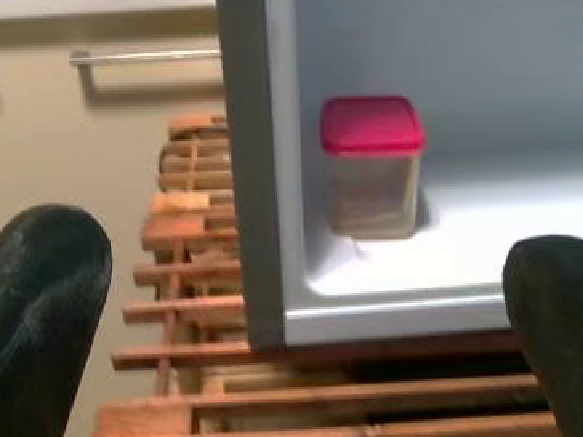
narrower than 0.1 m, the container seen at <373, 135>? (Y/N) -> Y
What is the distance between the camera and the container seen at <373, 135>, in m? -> approx. 0.398 m
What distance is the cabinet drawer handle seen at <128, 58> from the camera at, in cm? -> approx. 70.8 cm
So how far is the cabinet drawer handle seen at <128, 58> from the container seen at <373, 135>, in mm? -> approx. 390 mm
